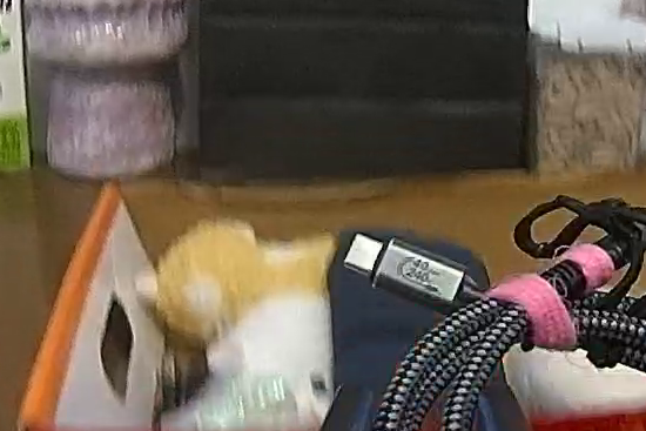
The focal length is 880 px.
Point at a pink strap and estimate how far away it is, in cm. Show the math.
Position in the image: (553, 329)
Opposite edges: (508, 278), (574, 347)
Size in the image = sqrt((574 - 508)^2 + (347 - 278)^2) = 95 px
Physical size ≈ 2.0 cm
Depth = focal length * physical size / size in the image = 880 * 2.0 / 95 = 18.5 cm
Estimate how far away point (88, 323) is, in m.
0.32
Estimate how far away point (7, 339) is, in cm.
42.2
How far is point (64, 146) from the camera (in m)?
0.67
